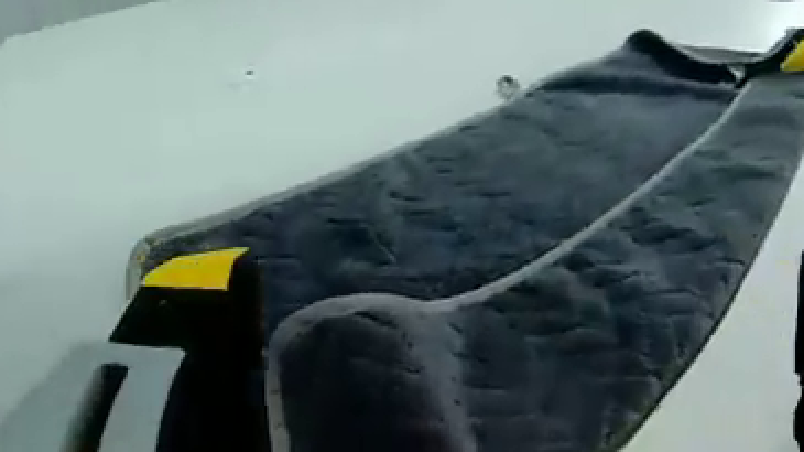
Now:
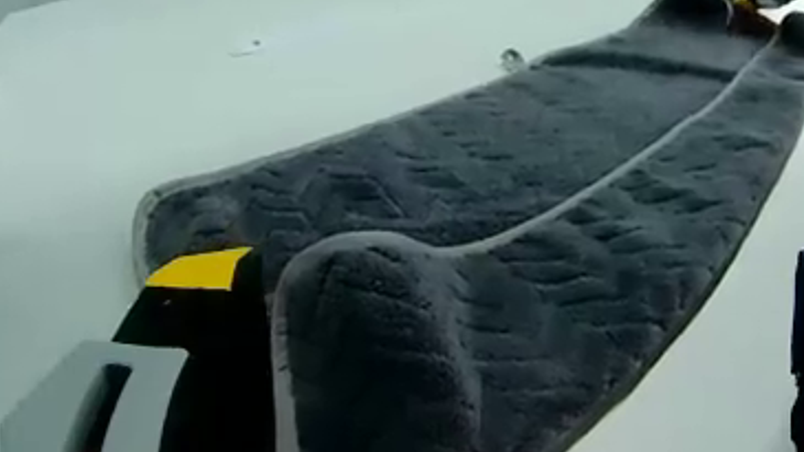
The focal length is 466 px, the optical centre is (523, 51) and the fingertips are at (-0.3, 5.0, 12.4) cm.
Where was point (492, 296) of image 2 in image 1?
[487, 350]
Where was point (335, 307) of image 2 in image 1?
[328, 373]
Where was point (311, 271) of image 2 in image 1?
[303, 336]
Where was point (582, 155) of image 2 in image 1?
[581, 190]
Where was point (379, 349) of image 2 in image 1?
[373, 416]
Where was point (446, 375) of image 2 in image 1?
[440, 441]
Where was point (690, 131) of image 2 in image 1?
[690, 161]
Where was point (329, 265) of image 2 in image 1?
[320, 332]
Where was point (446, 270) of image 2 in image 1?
[439, 326]
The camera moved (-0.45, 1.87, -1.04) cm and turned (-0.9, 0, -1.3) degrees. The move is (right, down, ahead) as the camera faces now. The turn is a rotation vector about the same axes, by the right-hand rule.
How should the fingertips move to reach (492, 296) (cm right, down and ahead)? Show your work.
Same point in image 1: (487, 350)
Lens distortion: too large to triangulate
Depth by eye ≈ 18.6 cm
Right of the camera ≈ -1.4 cm
Down from the camera ≈ 10.9 cm
From the fingertips = (right, down, depth) - fingertips = (-1.4, 10.9, 18.6) - (-0.3, 5.0, 12.4) = (-1.1, 5.9, 6.2) cm
Would the fingertips close on that exact spot? no
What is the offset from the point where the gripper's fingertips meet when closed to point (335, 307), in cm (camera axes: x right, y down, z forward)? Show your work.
Same point in image 1: (328, 373)
Lens distortion: too large to triangulate
Depth by eye ≈ 14.0 cm
Right of the camera ≈ -6.8 cm
Down from the camera ≈ 9.2 cm
From the fingertips = (right, down, depth) - fingertips = (-6.8, 9.2, 14.0) - (-0.3, 5.0, 12.4) = (-6.5, 4.2, 1.6) cm
Would the fingertips close on that exact spot? no
